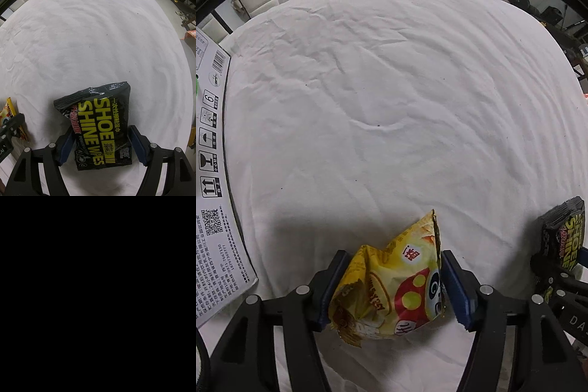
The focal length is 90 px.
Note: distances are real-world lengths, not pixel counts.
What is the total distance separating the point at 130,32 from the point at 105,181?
0.764 feet

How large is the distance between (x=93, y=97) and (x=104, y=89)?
0.012 meters

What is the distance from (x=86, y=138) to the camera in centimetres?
8.9

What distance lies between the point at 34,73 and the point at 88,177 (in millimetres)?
182

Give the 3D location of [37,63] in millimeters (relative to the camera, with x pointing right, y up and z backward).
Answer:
(-81, 46, -97)

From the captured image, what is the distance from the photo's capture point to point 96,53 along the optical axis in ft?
0.305

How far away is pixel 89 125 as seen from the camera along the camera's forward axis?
85 mm

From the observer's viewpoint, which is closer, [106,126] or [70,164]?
[106,126]

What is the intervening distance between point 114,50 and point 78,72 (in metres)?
0.047

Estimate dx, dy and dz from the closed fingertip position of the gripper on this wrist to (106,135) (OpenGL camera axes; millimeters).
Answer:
(0, 4, 40)

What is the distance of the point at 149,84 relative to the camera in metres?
0.095

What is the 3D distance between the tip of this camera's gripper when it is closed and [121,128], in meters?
0.045

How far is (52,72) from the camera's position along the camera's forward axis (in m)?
0.097

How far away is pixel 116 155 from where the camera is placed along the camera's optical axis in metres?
0.096

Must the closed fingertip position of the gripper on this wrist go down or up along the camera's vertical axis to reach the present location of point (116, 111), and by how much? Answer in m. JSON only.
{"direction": "up", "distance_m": 0.029}

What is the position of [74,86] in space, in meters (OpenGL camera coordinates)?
(-0.025, 0.013, -0.098)

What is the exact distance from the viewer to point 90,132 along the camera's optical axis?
0.087m

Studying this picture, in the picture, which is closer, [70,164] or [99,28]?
[99,28]

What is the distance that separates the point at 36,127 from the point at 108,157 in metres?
0.107

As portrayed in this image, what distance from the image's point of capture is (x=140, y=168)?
109mm

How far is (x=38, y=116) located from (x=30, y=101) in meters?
0.025

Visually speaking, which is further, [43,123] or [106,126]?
[43,123]

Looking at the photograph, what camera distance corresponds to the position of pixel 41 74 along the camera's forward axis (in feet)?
0.322

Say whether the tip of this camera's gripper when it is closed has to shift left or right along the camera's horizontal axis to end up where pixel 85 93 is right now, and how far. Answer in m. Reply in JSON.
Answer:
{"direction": "left", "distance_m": 0.020}

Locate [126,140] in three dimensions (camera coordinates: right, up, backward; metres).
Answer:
(0.031, -0.048, -0.094)
